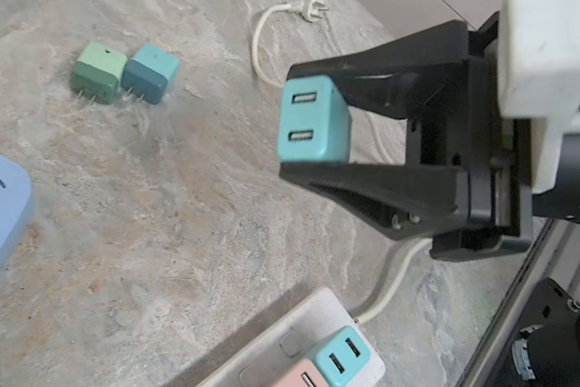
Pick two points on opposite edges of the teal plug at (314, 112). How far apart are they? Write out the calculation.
Actual span ≈ 4.2 cm
Endpoints: (314, 76), (314, 163)
Span in pixels = 163 − 76 = 87 px
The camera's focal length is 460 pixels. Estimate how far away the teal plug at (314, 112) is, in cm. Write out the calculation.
Depth = focal length × actual span ÷ span in pixels = 460 × 4.2 ÷ 87 = 22.2 cm
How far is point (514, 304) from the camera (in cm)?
46.6
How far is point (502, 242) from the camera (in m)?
0.193
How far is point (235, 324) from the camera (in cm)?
37.5
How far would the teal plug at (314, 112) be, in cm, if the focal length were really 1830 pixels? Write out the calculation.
Depth = focal length × actual span ÷ span in pixels = 1830 × 4.2 ÷ 87 = 88.3 cm
